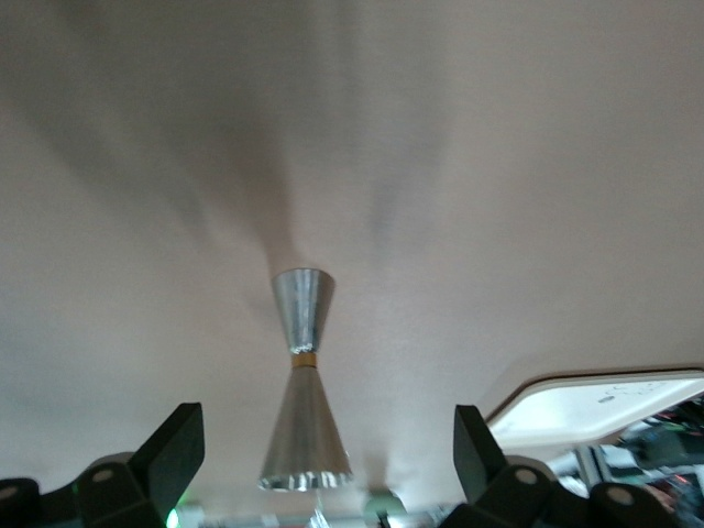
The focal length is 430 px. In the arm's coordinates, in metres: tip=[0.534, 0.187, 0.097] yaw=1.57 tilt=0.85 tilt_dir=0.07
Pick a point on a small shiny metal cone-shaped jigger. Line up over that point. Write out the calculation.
Small shiny metal cone-shaped jigger: pixel (306, 457)
Going straight down, the gripper lands at: (317, 230)
Error right in the picture: about -0.013 m
Error up in the picture: about -0.043 m
Picture right, in the arm's axes = (cos(yaw), sin(yaw)) = (cos(1.57), sin(1.57)) = (0.001, 1.000)
Picture up, in the arm's axes = (-sin(yaw), cos(yaw)) = (-1.000, 0.001)
Move = error right * picture right + error up * picture up = -0.013 * (0.001, 1.000) + (-0.043) * (-1.000, 0.001) = (0.043, -0.013) m
Goal = tip + move = (0.534, 0.187) + (0.043, -0.013) = (0.577, 0.174) m
Length of the move = sqrt(0.043^2 + (-0.013)^2) = 0.045 m
Lined up to begin with (within 0.02 m)? 0.045 >= 0.02, so no
